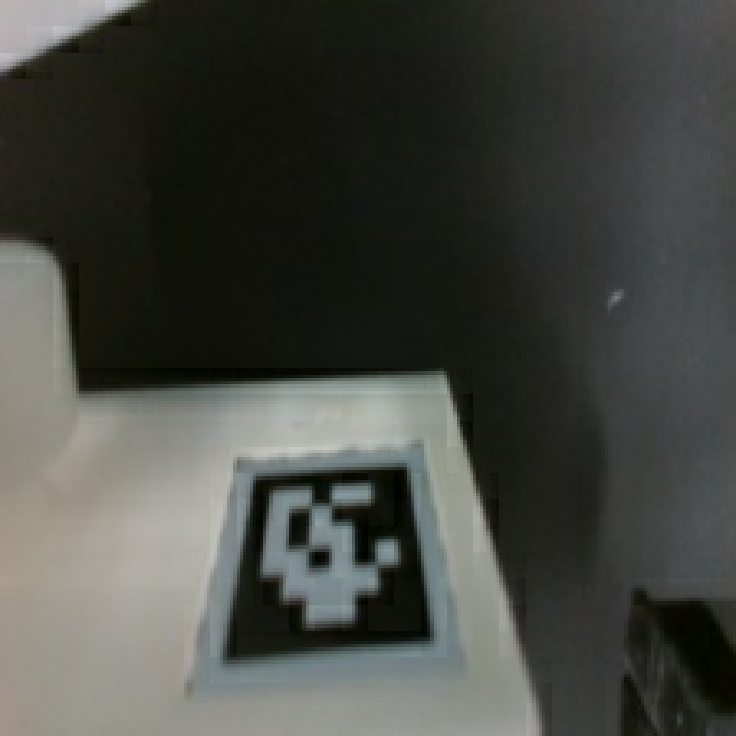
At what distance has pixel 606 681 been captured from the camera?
0.319 feet

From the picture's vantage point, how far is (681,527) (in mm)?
91

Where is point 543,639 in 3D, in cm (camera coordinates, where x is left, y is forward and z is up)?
(-3.1, 9.4, -2.8)

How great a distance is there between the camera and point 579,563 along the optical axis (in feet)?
0.30

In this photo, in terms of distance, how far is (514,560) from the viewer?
0.292 feet

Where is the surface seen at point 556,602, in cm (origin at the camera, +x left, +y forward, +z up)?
(-3.2, 9.2, -2.4)

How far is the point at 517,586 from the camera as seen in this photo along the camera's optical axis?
91 millimetres

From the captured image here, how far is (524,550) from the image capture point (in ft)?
0.29

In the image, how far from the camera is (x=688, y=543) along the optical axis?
0.09 metres

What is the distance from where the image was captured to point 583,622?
0.307 ft

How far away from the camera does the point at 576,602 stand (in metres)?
0.09
